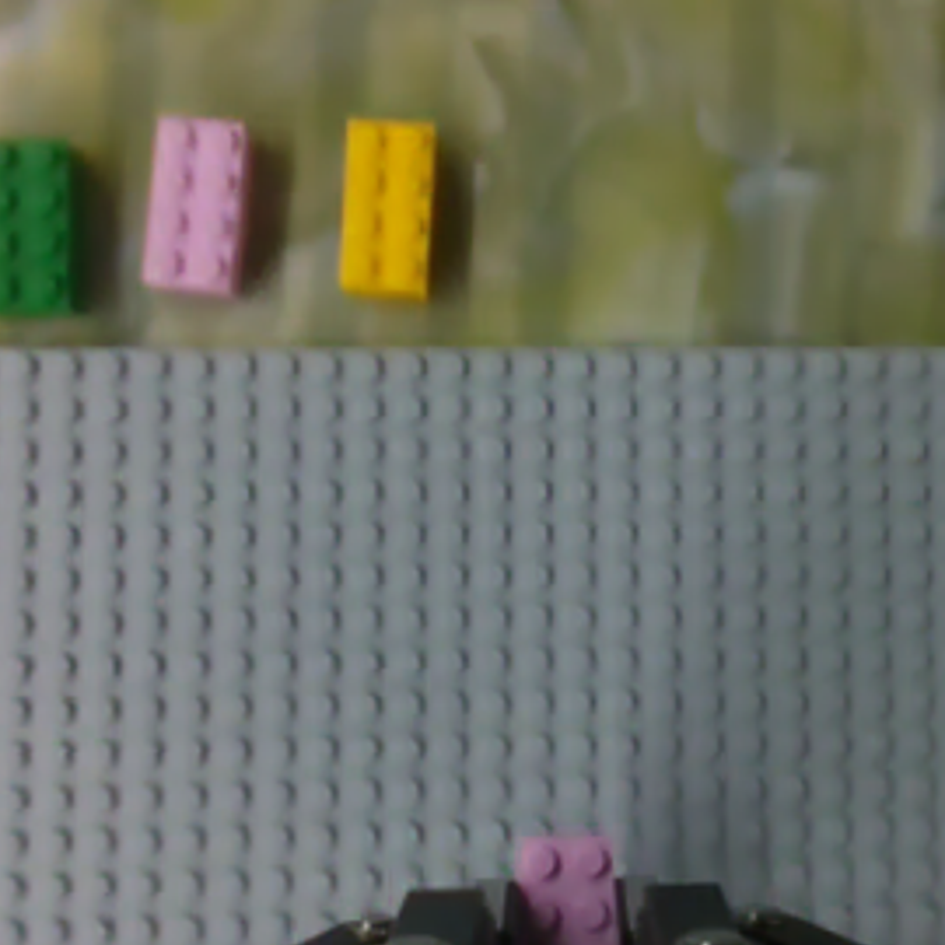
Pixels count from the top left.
Can you confirm whether the yellow block near (386, 148) is wider than 3 cm?
Answer: No.
Toward the green block near (29, 239): must the pink Lego block near (201, 187) shift left or right in the frame?
Answer: left
Would a person carrying the yellow block near (386, 148) over to the pink Lego block near (201, 187) have to move it toward the right or the left side of the photo?
Answer: left
Quick check: is the pink Lego block near (201, 187) narrow enough for fingers that open to 3 cm?
Answer: Yes.
